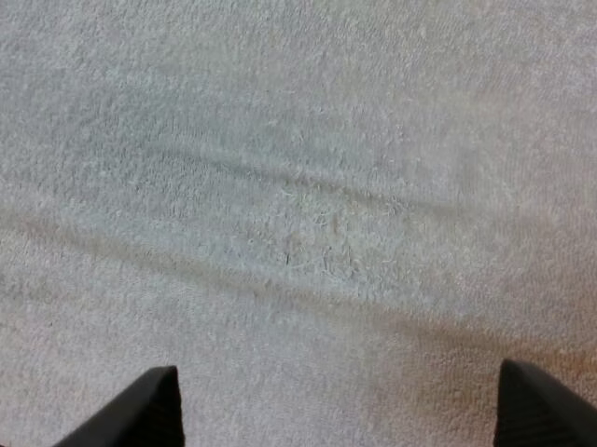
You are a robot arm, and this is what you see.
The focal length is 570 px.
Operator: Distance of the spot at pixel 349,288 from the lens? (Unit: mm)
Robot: 352 millimetres
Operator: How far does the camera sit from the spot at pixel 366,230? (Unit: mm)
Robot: 349 millimetres
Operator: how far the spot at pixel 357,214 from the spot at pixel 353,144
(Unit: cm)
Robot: 4.3 centimetres
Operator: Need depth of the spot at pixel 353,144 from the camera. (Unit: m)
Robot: 0.350 metres
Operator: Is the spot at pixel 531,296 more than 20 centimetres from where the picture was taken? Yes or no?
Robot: yes
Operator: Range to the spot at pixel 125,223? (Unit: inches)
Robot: 15.2 inches
